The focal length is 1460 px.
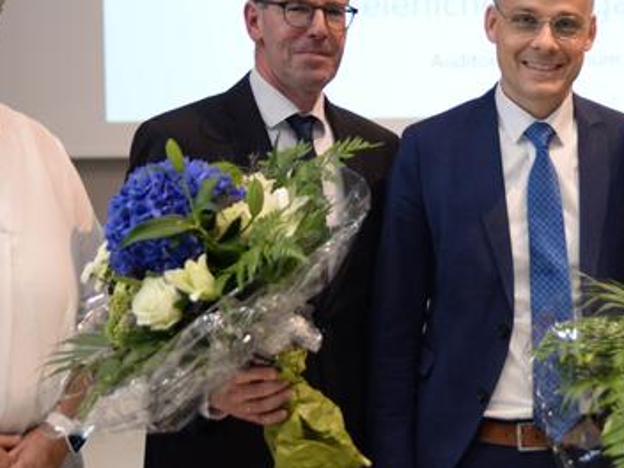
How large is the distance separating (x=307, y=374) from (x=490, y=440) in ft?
1.13

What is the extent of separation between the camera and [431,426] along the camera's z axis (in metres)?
2.38

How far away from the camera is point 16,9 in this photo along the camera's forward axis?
7183 mm

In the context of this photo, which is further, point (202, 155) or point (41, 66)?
point (41, 66)

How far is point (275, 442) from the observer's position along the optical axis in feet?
7.63

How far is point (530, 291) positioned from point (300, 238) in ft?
1.41

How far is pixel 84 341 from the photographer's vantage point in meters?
2.21

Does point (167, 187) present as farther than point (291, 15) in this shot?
No

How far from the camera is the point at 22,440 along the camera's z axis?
7.80 feet

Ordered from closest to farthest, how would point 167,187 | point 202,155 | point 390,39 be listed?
point 167,187 < point 202,155 < point 390,39

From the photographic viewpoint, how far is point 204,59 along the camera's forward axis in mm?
7058

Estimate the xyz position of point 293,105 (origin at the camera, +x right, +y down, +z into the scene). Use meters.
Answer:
(-0.03, -0.23, 2.61)

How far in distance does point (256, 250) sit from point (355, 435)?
1.93ft

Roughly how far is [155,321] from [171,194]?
19cm

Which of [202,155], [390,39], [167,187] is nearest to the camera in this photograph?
[167,187]

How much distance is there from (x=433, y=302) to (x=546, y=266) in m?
0.21

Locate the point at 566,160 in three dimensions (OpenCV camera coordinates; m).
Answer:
(0.43, -0.12, 2.43)

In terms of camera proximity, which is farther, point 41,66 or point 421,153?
point 41,66

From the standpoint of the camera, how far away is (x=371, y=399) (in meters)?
2.46

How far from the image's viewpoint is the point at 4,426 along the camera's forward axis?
2377mm

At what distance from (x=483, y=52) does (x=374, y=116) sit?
1.96 ft

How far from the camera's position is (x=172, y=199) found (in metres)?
2.13

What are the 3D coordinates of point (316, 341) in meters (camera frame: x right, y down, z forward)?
(0.01, 0.17, 2.25)
